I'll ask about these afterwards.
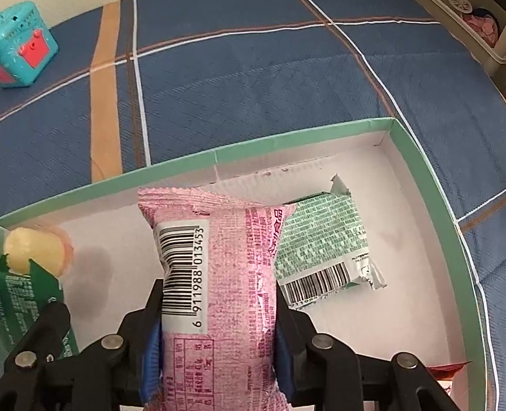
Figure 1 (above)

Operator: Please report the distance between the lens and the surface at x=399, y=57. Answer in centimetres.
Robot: ~24.2 cm
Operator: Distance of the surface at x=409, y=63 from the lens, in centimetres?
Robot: ~23.9 cm
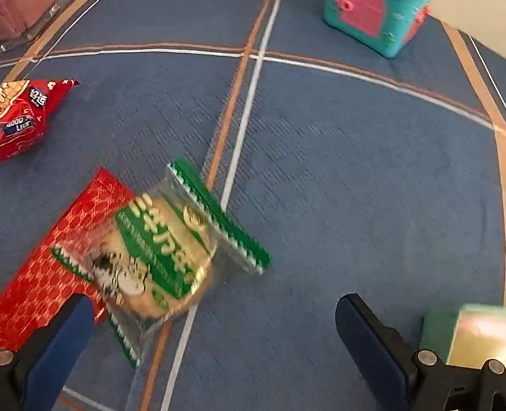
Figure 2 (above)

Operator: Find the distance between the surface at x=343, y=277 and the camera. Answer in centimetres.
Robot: ~13.4 cm
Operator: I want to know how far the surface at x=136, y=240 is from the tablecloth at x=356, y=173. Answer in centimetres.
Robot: ~11.9 cm
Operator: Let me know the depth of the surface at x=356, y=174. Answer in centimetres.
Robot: ~15.4 cm
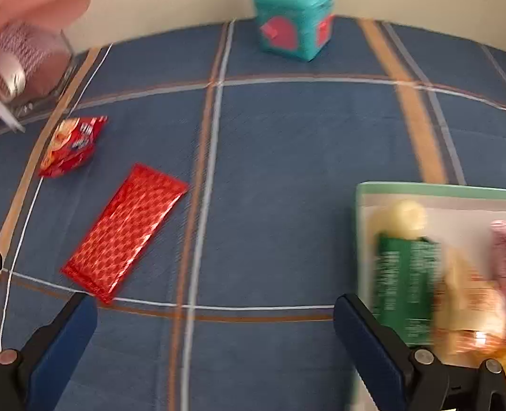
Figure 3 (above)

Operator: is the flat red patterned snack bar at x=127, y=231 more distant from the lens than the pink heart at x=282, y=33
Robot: no
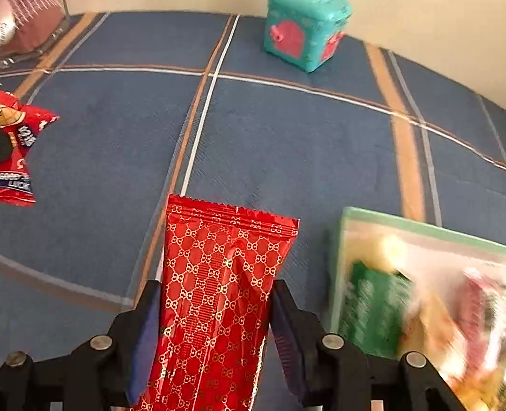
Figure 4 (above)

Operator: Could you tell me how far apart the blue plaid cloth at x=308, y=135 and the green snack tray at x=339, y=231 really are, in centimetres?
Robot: ~10.6 cm
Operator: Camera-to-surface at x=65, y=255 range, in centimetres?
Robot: ~18.2 cm
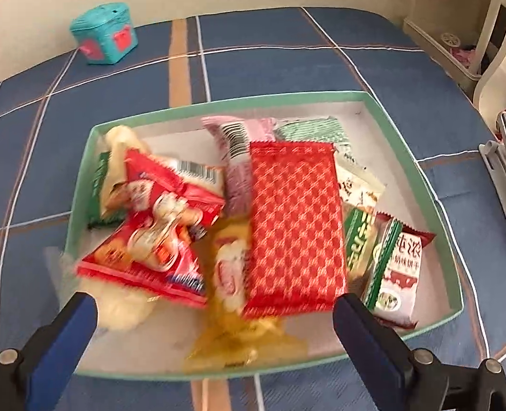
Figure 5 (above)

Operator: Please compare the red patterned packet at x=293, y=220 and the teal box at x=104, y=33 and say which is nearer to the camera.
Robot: the red patterned packet
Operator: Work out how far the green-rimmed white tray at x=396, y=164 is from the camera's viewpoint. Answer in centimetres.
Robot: ~25.9 cm
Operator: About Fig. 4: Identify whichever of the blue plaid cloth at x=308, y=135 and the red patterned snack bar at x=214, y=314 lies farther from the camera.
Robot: the blue plaid cloth
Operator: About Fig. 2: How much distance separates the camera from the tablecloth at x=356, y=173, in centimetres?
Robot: ~15.4 cm
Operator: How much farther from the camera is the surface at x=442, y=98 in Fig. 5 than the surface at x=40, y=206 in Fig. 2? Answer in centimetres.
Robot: 19.5 cm
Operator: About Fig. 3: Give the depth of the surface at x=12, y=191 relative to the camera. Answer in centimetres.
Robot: ~26.9 cm
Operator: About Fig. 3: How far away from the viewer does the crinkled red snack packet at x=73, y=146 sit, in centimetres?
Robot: ~23.1 cm
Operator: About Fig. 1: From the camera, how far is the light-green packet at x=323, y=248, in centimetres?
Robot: ~14.2 cm
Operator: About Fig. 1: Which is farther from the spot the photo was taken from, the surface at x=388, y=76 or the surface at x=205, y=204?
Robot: the surface at x=388, y=76
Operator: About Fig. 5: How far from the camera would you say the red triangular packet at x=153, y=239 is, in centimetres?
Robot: ~14.3 cm
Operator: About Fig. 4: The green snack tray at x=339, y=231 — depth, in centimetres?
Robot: ~19.4 cm
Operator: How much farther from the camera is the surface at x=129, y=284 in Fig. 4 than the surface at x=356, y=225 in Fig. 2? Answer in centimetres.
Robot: 3.8 cm
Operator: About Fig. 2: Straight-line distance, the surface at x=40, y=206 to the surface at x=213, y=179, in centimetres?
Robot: ~10.9 cm
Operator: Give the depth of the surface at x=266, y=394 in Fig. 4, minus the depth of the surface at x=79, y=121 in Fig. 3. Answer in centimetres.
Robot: -8.9 cm
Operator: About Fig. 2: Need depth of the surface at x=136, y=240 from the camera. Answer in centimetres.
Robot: ~11.2 cm
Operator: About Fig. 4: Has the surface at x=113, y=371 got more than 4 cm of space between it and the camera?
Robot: yes
